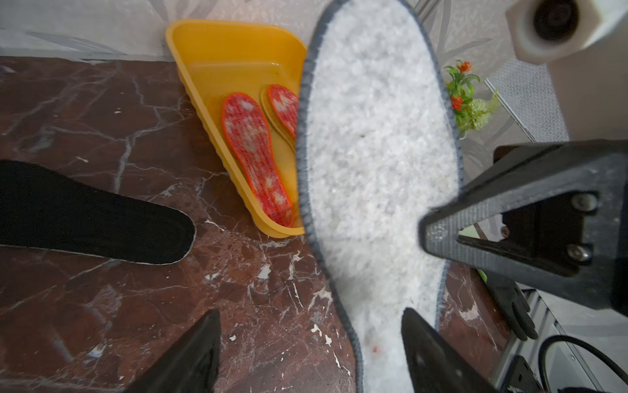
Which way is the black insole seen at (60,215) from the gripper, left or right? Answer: Left.
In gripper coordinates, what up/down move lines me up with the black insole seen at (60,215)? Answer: Down 0.03 meters.
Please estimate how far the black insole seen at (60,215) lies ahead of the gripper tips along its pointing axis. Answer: 0.14 meters.
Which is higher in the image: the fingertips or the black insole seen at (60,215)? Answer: The black insole seen at (60,215).
